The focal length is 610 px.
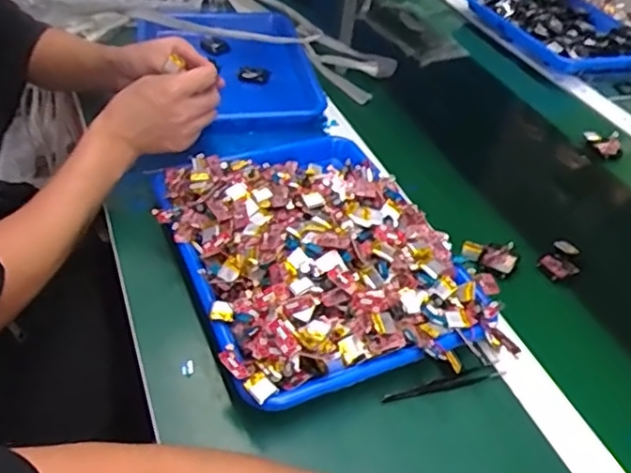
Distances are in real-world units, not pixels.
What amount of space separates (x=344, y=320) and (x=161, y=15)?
2.288ft

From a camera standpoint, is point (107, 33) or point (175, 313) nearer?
point (175, 313)

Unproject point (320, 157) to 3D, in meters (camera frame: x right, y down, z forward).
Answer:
(0.006, -0.095, 0.732)

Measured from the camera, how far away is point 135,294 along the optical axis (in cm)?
60.9

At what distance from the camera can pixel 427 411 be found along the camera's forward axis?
510mm

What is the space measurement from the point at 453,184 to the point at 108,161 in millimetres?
530

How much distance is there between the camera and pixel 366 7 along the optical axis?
145.8 centimetres

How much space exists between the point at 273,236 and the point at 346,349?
0.123 meters

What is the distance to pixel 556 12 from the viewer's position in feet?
3.540

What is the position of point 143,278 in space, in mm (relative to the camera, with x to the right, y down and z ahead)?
(-174, 42, 616)

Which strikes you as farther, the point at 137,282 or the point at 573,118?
the point at 573,118

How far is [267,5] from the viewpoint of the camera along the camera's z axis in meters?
1.087

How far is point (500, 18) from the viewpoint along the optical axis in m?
1.081

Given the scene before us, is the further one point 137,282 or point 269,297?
point 137,282

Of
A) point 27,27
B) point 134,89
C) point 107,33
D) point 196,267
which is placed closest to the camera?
point 196,267

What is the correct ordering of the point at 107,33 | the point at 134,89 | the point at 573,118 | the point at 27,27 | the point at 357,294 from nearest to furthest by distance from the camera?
1. the point at 357,294
2. the point at 134,89
3. the point at 27,27
4. the point at 107,33
5. the point at 573,118

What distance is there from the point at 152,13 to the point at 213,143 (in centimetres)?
35.0

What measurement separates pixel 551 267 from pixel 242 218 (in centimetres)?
32.5

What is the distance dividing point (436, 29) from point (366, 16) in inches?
7.45

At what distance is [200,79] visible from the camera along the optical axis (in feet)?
2.073

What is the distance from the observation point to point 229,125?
0.770m

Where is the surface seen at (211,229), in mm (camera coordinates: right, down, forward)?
(-98, -7, 578)

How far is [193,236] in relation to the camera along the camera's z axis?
586 millimetres
